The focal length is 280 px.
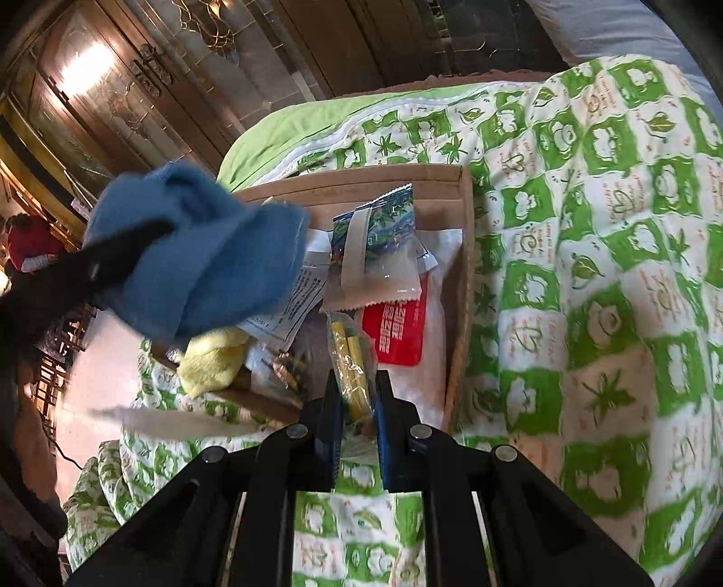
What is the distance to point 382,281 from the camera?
6.39 inches

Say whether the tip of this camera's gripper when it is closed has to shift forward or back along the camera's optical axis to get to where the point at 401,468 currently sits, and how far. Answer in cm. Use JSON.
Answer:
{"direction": "back", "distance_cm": 6.4}

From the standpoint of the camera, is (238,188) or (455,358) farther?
(238,188)

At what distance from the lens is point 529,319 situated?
0.462 ft

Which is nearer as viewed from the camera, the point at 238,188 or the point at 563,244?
the point at 563,244

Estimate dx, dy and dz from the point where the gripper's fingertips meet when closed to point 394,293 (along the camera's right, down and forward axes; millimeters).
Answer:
(19, -42, 30)

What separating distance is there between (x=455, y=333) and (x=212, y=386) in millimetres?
188

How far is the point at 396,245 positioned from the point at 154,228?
13.0 cm

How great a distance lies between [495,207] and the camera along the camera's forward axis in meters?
0.195

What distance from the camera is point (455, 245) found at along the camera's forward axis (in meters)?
0.183

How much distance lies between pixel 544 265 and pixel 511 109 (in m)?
0.125

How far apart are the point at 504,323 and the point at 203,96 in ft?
4.321

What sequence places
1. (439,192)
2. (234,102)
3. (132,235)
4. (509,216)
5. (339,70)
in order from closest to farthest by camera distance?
(132,235) → (509,216) → (439,192) → (339,70) → (234,102)

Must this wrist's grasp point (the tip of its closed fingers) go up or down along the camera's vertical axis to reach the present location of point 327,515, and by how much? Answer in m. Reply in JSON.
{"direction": "down", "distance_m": 0.113}

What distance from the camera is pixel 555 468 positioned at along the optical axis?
8.3cm

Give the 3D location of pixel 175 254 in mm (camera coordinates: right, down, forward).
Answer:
(-62, -16, 78)

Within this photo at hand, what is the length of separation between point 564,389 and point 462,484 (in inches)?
3.52

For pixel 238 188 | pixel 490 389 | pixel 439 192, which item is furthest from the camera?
pixel 238 188

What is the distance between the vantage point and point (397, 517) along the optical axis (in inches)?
5.18

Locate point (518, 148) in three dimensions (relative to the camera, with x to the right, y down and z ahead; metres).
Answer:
(0.118, -0.115, 0.158)

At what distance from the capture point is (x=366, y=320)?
175 mm

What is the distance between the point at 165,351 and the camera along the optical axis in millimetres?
252

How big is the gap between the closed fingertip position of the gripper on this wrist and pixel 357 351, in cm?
2.9

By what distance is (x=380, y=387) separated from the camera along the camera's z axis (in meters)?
0.099

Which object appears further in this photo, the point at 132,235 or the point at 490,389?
the point at 490,389

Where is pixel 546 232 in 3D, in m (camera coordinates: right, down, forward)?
(0.134, -0.051, 0.162)

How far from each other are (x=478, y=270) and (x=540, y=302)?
0.064m
